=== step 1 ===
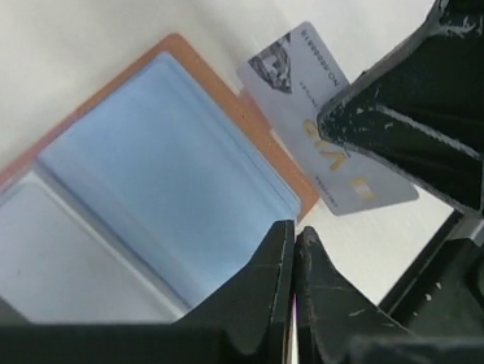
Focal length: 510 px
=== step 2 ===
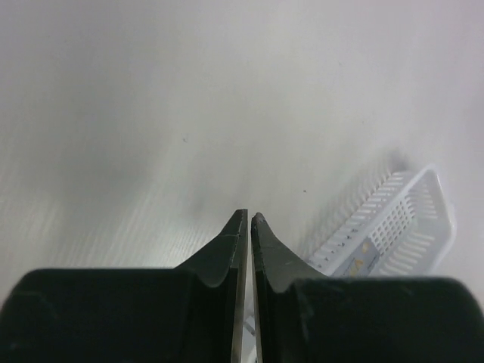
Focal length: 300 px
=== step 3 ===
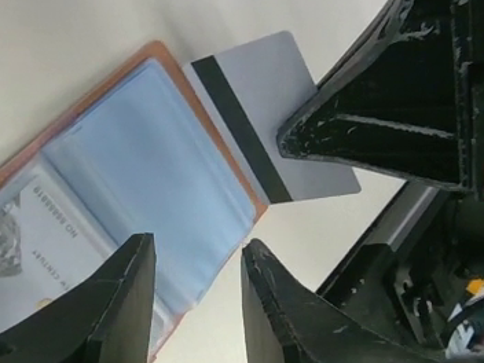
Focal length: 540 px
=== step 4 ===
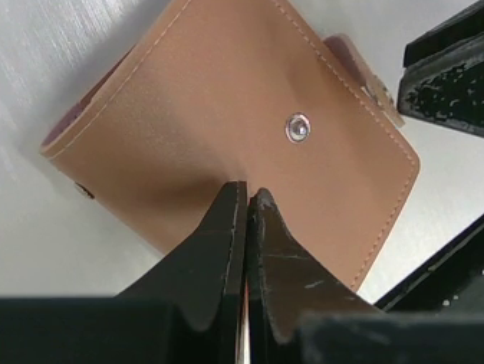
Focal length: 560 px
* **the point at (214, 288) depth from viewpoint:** 8.3 centimeters
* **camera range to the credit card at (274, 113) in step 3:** 23.5 centimeters
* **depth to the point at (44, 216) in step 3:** 19.5 centimeters
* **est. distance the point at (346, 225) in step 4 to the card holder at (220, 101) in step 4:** 5.8 centimeters
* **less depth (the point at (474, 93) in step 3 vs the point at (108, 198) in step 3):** the point at (474, 93) in step 3
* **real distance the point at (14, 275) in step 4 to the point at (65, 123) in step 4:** 4.3 centimeters
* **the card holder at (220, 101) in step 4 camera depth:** 14.4 centimeters
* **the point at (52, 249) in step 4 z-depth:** 15.7 centimeters
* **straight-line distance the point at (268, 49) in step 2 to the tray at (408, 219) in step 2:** 25.5 centimeters
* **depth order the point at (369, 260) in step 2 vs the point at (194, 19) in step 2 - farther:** the point at (369, 260) in step 2
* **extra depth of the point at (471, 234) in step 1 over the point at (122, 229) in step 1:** 9.1 centimeters
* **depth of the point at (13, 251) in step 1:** 18.8 centimeters
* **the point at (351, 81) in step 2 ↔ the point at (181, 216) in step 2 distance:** 20.6 centimeters
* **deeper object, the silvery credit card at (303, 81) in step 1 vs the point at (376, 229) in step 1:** the point at (376, 229) in step 1
